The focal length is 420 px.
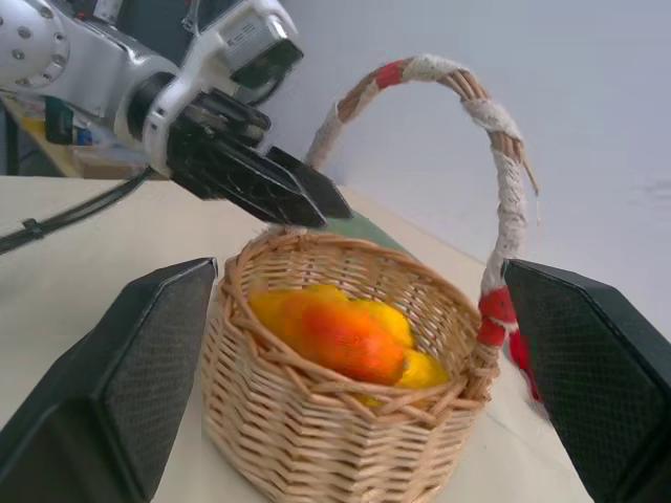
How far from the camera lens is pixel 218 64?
8.59 inches

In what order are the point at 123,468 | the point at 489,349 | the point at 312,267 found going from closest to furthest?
the point at 123,468 → the point at 489,349 → the point at 312,267

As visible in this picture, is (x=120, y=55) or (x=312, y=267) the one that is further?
(x=312, y=267)

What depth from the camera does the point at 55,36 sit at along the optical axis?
214mm

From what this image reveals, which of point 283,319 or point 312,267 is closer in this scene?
point 283,319

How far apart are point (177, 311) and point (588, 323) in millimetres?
73

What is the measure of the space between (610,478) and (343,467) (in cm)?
16.4

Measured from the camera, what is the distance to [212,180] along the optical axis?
21.7 centimetres

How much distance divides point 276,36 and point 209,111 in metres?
0.05

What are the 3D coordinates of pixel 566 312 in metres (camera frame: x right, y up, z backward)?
(0.044, -0.011, -0.076)

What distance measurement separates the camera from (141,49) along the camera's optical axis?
0.794 ft

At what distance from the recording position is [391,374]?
9.51 inches

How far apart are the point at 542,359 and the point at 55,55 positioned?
265mm

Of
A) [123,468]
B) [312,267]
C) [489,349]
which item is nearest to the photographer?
[123,468]

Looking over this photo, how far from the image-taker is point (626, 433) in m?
0.06

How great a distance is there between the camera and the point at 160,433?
2.77 inches

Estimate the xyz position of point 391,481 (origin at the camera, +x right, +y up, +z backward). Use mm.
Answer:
(31, -116, -206)

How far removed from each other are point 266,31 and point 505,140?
0.416 feet

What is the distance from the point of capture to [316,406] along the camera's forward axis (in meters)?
0.20

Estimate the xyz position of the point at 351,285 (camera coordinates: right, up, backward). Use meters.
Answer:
(0.019, -0.031, -0.375)

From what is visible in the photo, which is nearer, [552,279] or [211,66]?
[552,279]

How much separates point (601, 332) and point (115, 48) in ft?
0.86

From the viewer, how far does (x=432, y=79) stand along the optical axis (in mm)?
214
